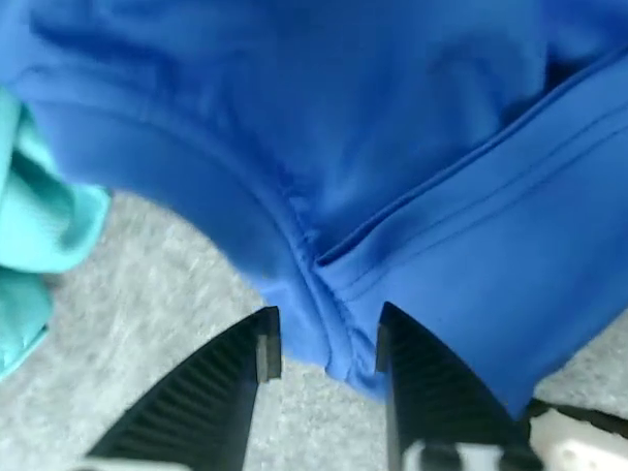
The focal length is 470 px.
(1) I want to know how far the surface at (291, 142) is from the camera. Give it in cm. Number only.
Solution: 13.8
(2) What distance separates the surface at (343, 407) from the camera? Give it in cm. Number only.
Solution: 17.5
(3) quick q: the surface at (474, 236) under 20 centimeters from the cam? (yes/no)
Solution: Yes
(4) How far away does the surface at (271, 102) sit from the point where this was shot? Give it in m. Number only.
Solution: 0.133
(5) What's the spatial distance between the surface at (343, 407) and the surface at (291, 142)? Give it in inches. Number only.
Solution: 4.0
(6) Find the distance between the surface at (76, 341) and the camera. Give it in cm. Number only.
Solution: 16.3
